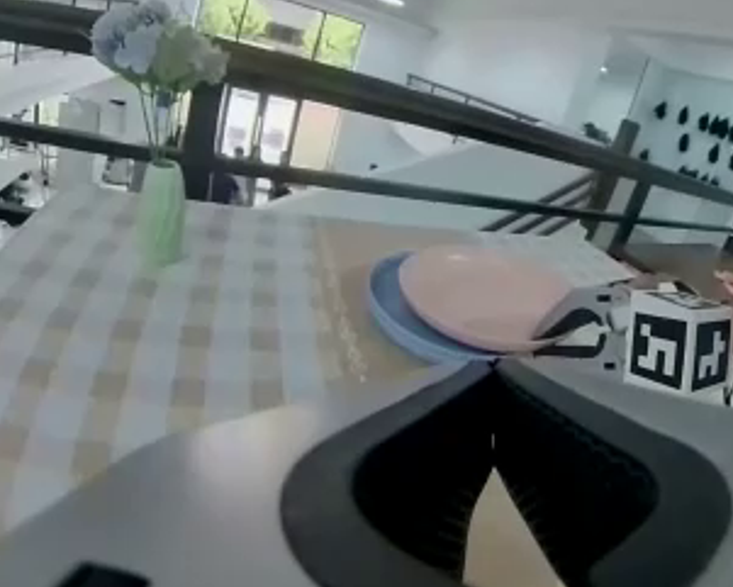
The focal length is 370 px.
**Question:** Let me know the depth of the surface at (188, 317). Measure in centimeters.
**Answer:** It's roughly 43.3 cm from the lens.

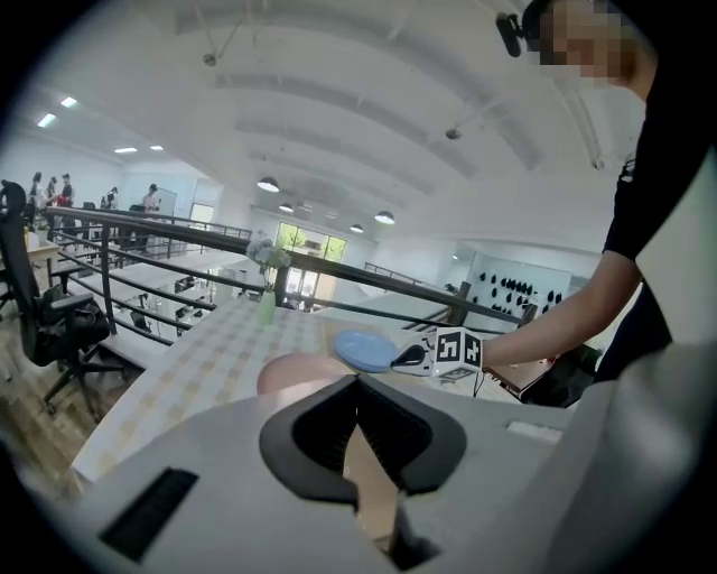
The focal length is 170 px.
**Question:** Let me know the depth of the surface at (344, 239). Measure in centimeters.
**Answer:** It's roughly 603.1 cm from the lens.

